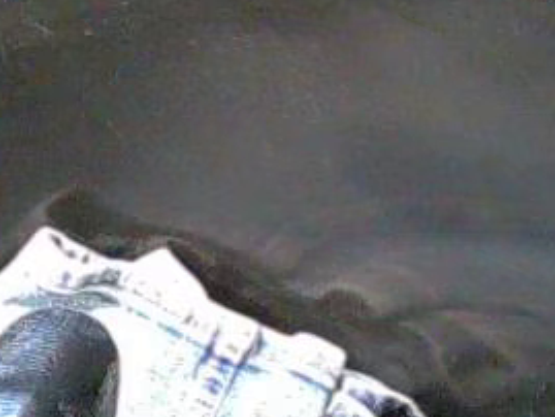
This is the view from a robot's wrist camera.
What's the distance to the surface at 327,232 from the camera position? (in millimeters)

Approximately 313 millimeters

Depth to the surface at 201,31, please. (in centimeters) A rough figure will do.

Approximately 24 centimeters

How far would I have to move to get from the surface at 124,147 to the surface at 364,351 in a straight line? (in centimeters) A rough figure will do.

Approximately 13 centimeters

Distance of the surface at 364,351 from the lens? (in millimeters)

Approximately 340 millimeters

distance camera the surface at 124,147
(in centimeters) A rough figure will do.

Approximately 30 centimeters

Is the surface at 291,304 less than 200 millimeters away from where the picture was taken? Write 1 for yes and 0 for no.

0

